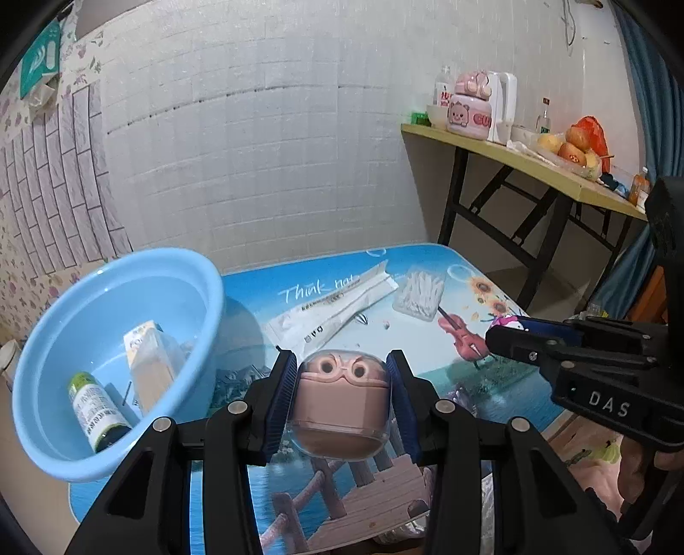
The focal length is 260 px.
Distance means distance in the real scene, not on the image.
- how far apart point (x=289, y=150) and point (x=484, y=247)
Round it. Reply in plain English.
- The real-world distance between point (x=289, y=150) and point (x=484, y=247) is approximately 97 centimeters.
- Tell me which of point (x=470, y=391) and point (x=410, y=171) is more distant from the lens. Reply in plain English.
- Given point (x=470, y=391) and point (x=410, y=171), the farther one from the lens is point (x=410, y=171).
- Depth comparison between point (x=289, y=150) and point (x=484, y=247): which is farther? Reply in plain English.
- Between point (x=289, y=150) and point (x=484, y=247), the more distant from the lens is point (x=484, y=247).
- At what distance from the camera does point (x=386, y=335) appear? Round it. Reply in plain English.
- The image puts point (x=386, y=335) at a depth of 28 centimeters.
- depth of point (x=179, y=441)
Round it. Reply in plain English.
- The distance from the camera to point (x=179, y=441) is 6 centimeters.
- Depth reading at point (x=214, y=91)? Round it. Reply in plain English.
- Point (x=214, y=91) lies at roughly 48 centimeters from the camera.
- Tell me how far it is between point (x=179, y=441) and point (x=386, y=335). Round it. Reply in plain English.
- Taking depth into account, point (x=179, y=441) and point (x=386, y=335) are 24 centimeters apart.
